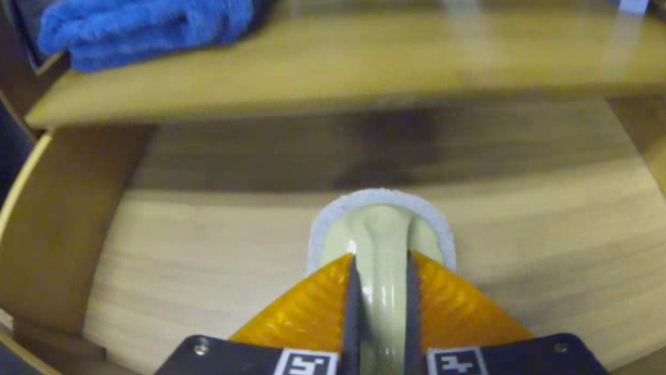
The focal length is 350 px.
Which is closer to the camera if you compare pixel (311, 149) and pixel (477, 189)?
pixel (477, 189)
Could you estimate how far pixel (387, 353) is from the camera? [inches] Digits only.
4.4
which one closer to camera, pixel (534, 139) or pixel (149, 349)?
pixel (149, 349)
